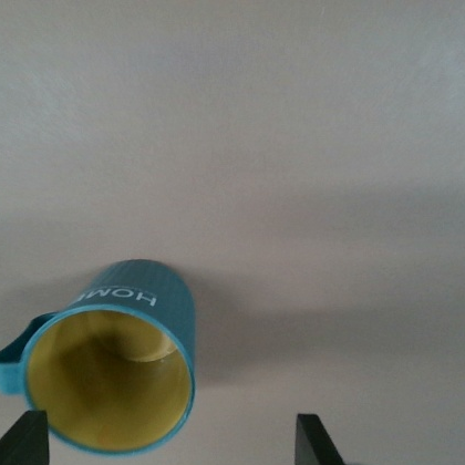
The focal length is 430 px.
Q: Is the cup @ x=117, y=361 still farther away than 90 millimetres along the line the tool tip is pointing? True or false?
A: True.
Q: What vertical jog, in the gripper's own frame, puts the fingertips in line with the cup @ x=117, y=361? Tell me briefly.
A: You'd move 20 millimetres down.
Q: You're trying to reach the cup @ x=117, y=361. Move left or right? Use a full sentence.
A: Aligning the TCP with the cup @ x=117, y=361 requires a shift to the left.
